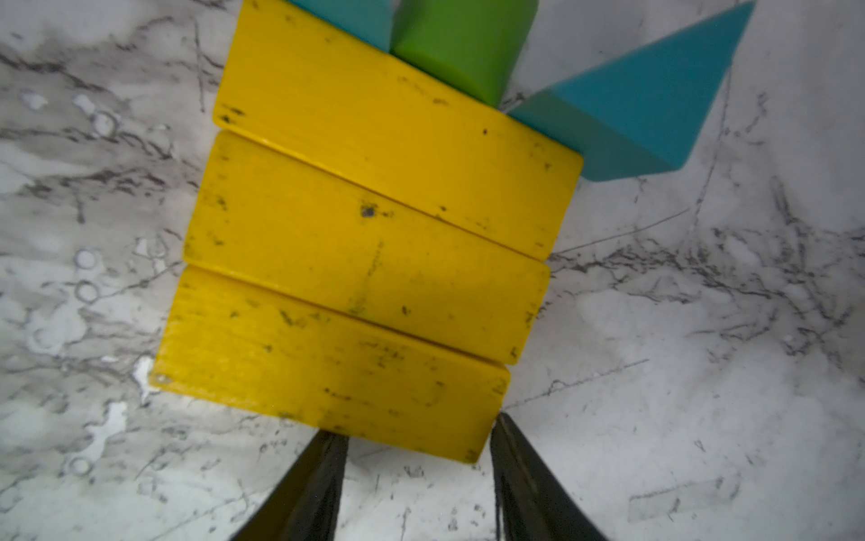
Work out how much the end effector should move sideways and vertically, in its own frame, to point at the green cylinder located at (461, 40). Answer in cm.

Move 0.8 cm to the right and 10.0 cm up.

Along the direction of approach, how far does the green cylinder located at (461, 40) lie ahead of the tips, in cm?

That'd be 2.4 cm.

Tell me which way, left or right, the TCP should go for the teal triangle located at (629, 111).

The answer is right.

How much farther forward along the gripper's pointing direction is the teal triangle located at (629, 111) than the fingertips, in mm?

Approx. 12 mm.

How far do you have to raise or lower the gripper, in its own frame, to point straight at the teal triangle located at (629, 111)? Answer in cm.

The up/down move of the end effector in its own frame that lines it up with the teal triangle located at (629, 111) is 8.6 cm up.

